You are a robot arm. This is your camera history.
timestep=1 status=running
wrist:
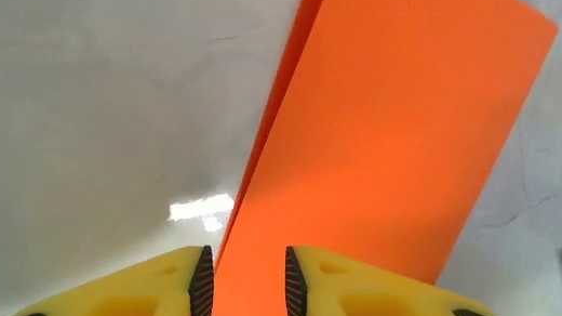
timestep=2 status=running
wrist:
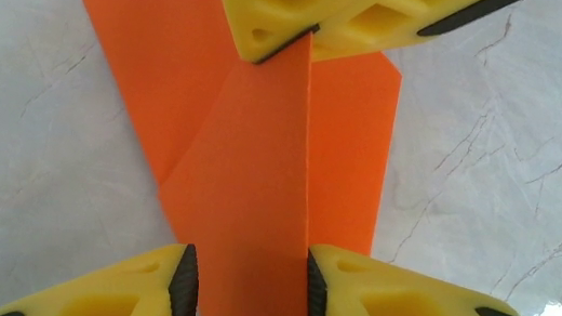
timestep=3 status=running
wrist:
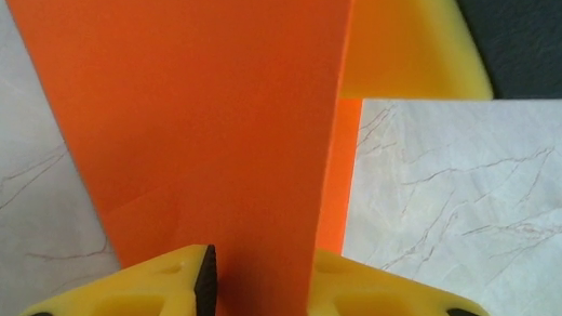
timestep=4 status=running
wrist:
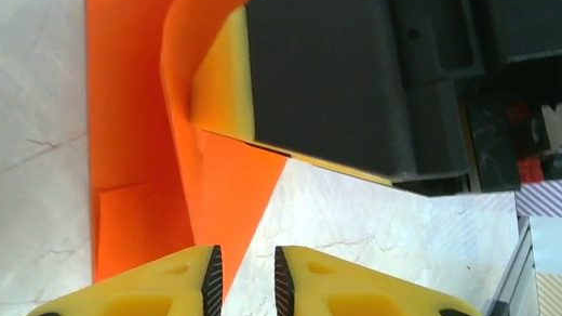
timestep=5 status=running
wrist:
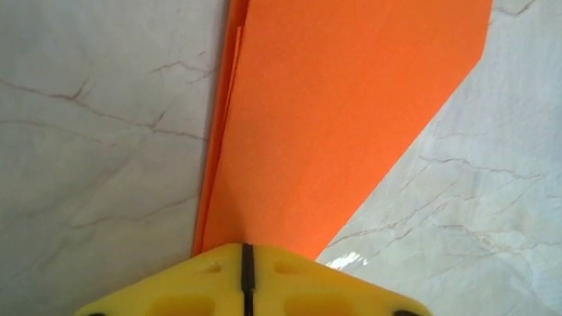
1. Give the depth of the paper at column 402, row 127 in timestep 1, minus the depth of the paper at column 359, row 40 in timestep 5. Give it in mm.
31 mm
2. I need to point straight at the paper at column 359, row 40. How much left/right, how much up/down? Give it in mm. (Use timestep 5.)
26 mm to the right, 42 mm up
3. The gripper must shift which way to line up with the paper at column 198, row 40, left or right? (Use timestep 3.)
Left
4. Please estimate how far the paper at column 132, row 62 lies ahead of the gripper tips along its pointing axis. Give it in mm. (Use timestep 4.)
59 mm
